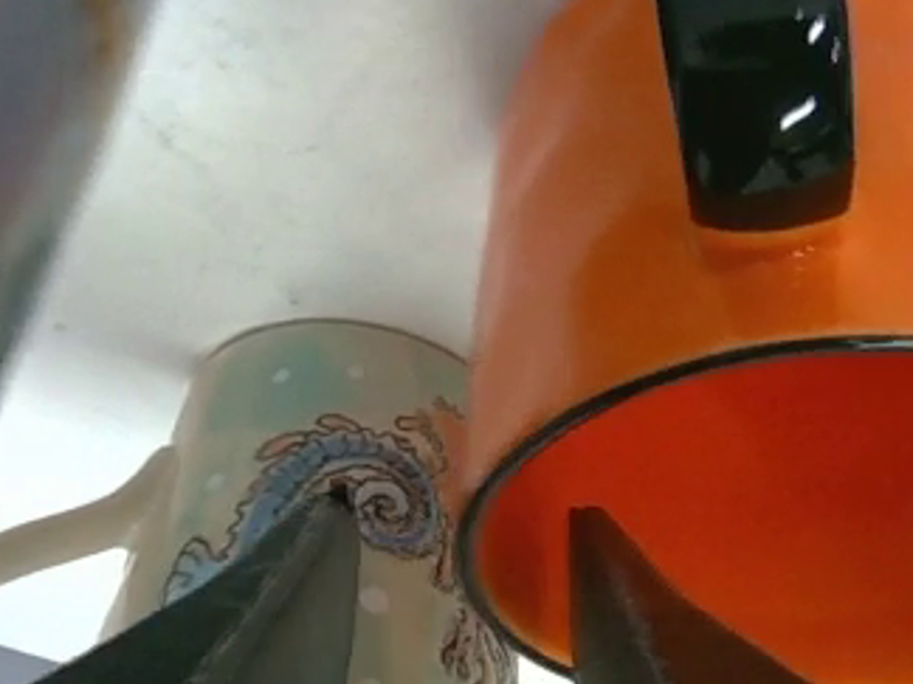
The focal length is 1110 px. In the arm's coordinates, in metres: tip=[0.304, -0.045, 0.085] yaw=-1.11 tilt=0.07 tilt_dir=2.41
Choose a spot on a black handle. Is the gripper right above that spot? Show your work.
Black handle: at (753, 7)
Where the gripper would land: (456, 525)
Offset right in the image: about 0.026 m
Offset up in the image: about 0.077 m
Image right, in the arm's axes = (cos(yaw), sin(yaw)) = (cos(-1.11), sin(-1.11)) = (0.445, -0.896)
Image up, in the arm's axes = (-sin(yaw), cos(yaw)) = (0.896, 0.445)
Move = offset right * image right + offset up * image up = 0.026 * (0.445, -0.896) + 0.077 * (0.896, 0.445) = (0.081, 0.011) m
Target = tip + move = (0.304, -0.045) + (0.081, 0.011) = (0.385, -0.034) m
Distance to move = sqrt(0.081^2 + 0.011^2) = 0.082 m
Lined up (within 0.02 m)? 0.082 >= 0.02, so no
